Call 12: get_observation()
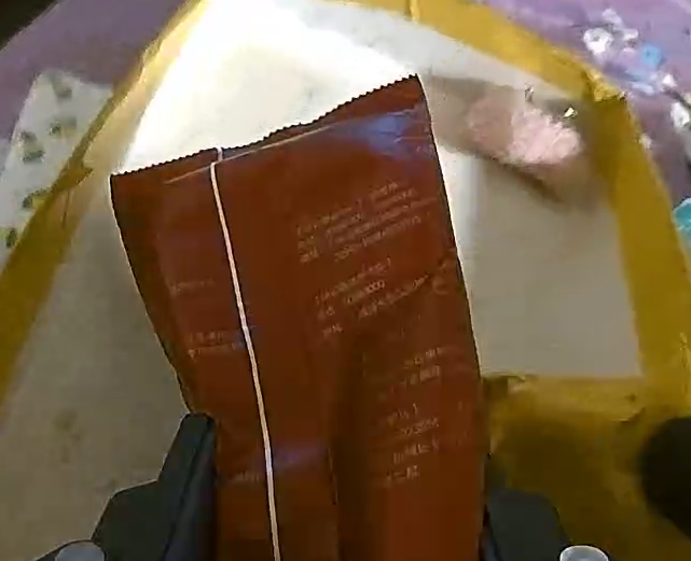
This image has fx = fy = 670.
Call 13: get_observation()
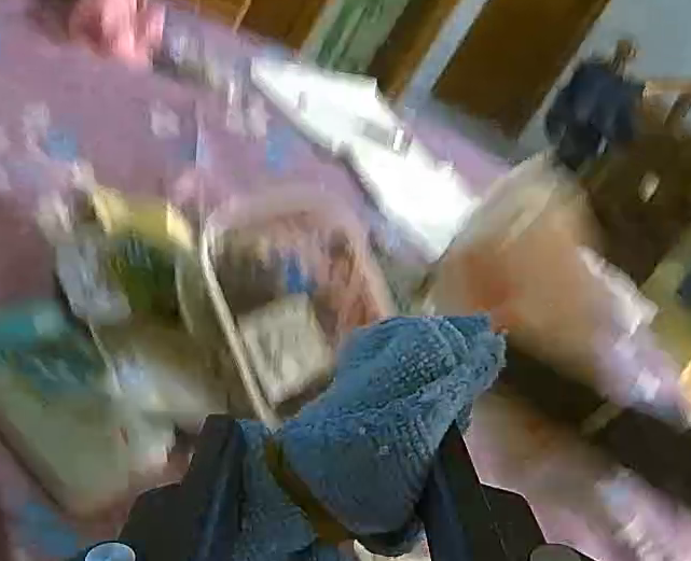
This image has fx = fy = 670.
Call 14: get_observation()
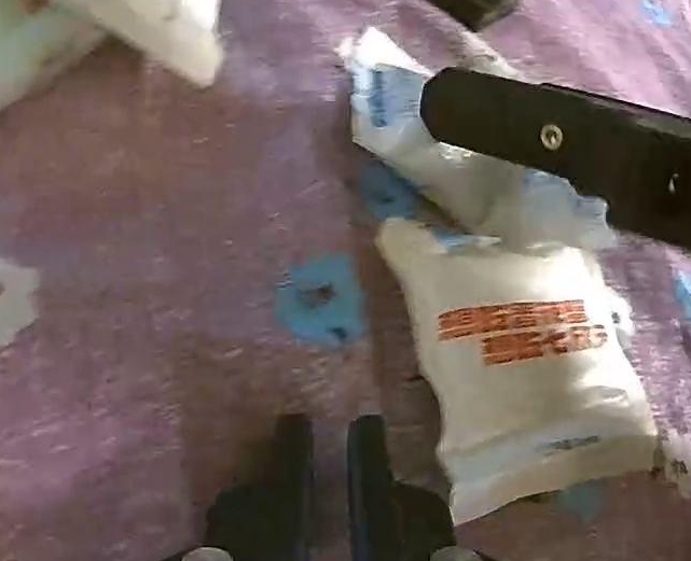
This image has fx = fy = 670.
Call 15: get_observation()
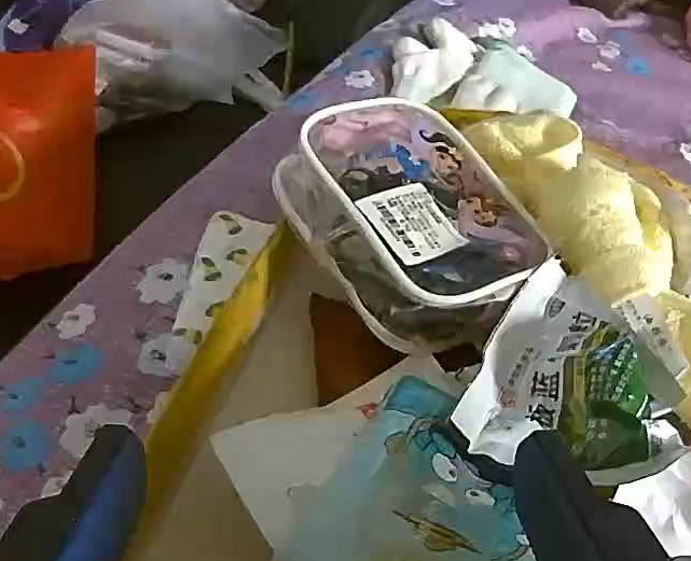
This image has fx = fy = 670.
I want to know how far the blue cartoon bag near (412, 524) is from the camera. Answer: About 13.1 centimeters.
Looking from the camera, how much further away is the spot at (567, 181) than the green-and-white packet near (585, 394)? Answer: About 5.7 centimeters.
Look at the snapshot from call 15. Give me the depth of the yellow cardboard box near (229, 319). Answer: About 20.1 centimeters.
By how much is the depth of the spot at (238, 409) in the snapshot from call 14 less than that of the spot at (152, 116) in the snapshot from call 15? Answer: 82.4 centimeters.
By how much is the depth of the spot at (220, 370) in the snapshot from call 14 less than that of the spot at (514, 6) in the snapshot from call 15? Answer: 41.5 centimeters.
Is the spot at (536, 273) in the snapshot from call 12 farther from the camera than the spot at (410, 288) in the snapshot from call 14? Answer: Yes.
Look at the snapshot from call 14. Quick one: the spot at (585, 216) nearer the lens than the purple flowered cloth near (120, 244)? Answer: No.
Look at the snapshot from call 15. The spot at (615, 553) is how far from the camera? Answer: About 7.9 centimeters.
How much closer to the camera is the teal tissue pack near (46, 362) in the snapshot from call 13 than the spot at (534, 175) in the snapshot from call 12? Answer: 6.2 centimeters.
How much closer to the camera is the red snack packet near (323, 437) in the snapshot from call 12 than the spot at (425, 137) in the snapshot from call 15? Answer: 13.8 centimeters.
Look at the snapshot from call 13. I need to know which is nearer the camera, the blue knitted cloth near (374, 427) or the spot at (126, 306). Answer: The blue knitted cloth near (374, 427).
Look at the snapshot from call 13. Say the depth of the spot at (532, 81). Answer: About 475.0 centimeters.
